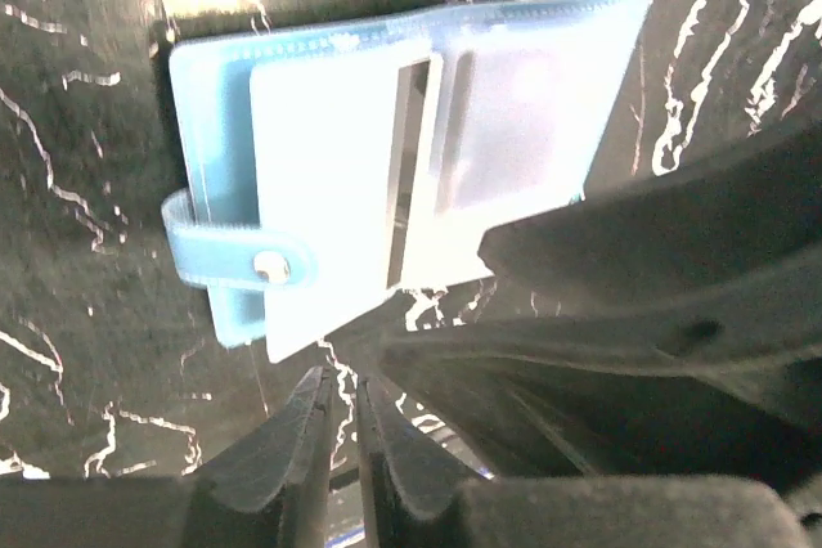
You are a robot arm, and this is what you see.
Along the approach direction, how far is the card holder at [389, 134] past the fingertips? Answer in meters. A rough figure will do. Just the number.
0.07
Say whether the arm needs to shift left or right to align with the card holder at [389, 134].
right
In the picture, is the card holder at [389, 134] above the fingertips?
yes
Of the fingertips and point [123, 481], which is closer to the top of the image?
the fingertips
